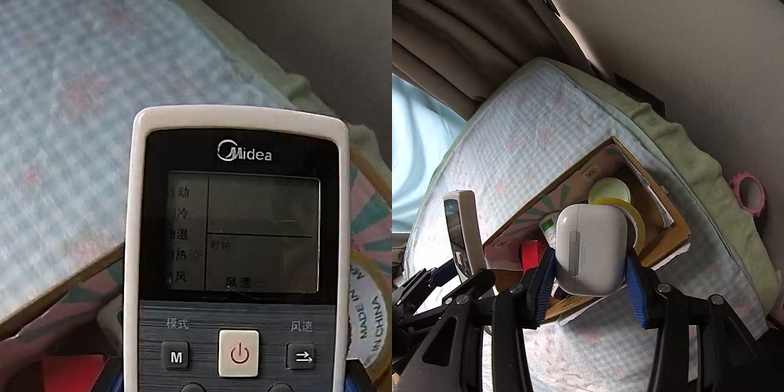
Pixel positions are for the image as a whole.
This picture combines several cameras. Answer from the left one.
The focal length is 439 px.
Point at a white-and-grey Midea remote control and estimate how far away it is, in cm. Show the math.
Pixel: (235, 361)
Edges: (124, 364), (344, 368)
Apparent span = sqrt((344 - 124)^2 + (368 - 364)^2) = 220 px
Real span ≈ 5.5 cm
Distance from the camera = focal length * real span / apparent span = 439 * 5.5 / 220 = 11.0 cm
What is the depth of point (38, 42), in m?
0.368
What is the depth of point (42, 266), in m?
0.314
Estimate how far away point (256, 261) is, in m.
0.106
